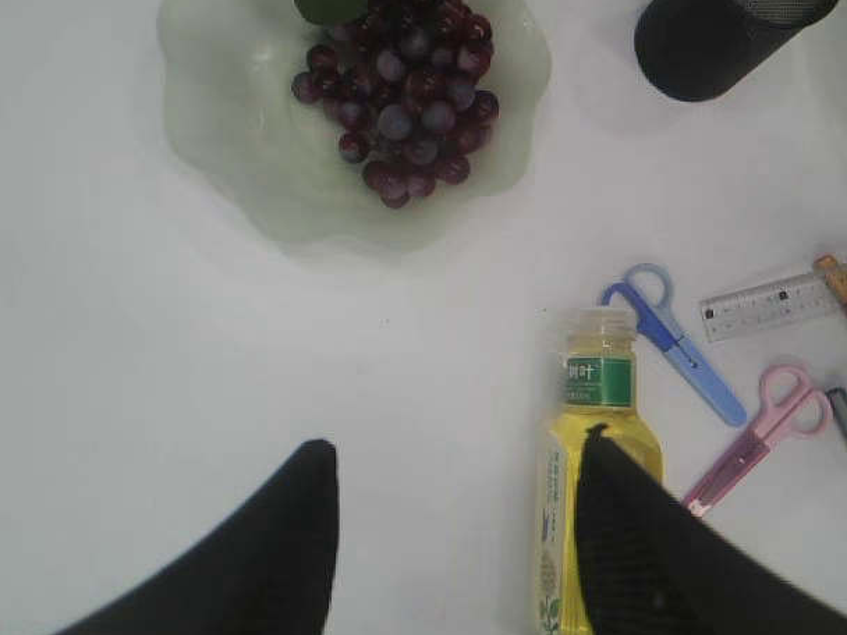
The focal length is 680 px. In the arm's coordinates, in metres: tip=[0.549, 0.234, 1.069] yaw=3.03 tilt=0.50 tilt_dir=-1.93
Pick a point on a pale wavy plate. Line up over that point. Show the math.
Pale wavy plate: at (237, 121)
Going straight down, the gripper lands at: (386, 414)
Offset right in the picture: about -0.094 m
Offset up in the picture: about 0.175 m
Picture right, in the arm's axes = (cos(yaw), sin(yaw)) = (cos(3.03), sin(3.03)) = (-0.994, 0.111)
Picture up, in the arm's axes = (-sin(yaw), cos(yaw)) = (-0.111, -0.994)
Move = offset right * picture right + offset up * picture up = -0.094 * (-0.994, 0.111) + 0.175 * (-0.111, -0.994) = (0.074, -0.184) m
Target = tip + move = (0.549, 0.234) + (0.074, -0.184) = (0.623, 0.050) m
Distance to move = sqrt(0.074^2 + (-0.184)^2) = 0.198 m
Lined up before the move (within 0.02 m)? 0.198 >= 0.02, so no
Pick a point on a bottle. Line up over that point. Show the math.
Bottle: at (599, 396)
Going straight down, the gripper lands at: (386, 414)
Offset right in the picture: about 0.119 m
Offset up in the picture: about 0.012 m
Picture right, in the arm's axes = (cos(yaw), sin(yaw)) = (cos(3.03), sin(3.03)) = (-0.994, 0.111)
Picture up, in the arm's axes = (-sin(yaw), cos(yaw)) = (-0.111, -0.994)
Move = offset right * picture right + offset up * picture up = 0.119 * (-0.994, 0.111) + 0.012 * (-0.111, -0.994) = (-0.120, 0.001) m
Target = tip + move = (0.549, 0.234) + (-0.120, 0.001) = (0.429, 0.235) m
Distance to move = sqrt((-0.120)^2 + 0.001^2) = 0.120 m
Lined up before the move (within 0.02 m)? 0.120 >= 0.02, so no
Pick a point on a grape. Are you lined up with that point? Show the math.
Grape: at (438, 117)
Going straight down, the gripper lands at: (386, 414)
Offset right in the picture: about 0.020 m
Offset up in the picture: about 0.160 m
Picture right, in the arm's axes = (cos(yaw), sin(yaw)) = (cos(3.03), sin(3.03)) = (-0.994, 0.111)
Picture up, in the arm's axes = (-sin(yaw), cos(yaw)) = (-0.111, -0.994)
Move = offset right * picture right + offset up * picture up = 0.020 * (-0.994, 0.111) + 0.160 * (-0.111, -0.994) = (-0.038, -0.157) m
Target = tip + move = (0.549, 0.234) + (-0.038, -0.157) = (0.511, 0.077) m
Distance to move = sqrt((-0.038)^2 + (-0.157)^2) = 0.162 m
Lined up (within 0.02 m)? 0.162 >= 0.02, so no
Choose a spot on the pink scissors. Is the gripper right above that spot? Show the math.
Pink scissors: at (772, 426)
Going straight down, the gripper lands at: (386, 414)
Offset right in the picture: about 0.251 m
Offset up in the picture: about -0.007 m
Picture right, in the arm's axes = (cos(yaw), sin(yaw)) = (cos(3.03), sin(3.03)) = (-0.994, 0.111)
Picture up, in the arm's axes = (-sin(yaw), cos(yaw)) = (-0.111, -0.994)
Move = offset right * picture right + offset up * picture up = 0.251 * (-0.994, 0.111) + (-0.007) * (-0.111, -0.994) = (-0.249, 0.035) m
Target = tip + move = (0.549, 0.234) + (-0.249, 0.035) = (0.300, 0.269) m
Distance to move = sqrt((-0.249)^2 + 0.035^2) = 0.251 m
Lined up (within 0.02 m)? 0.251 >= 0.02, so no
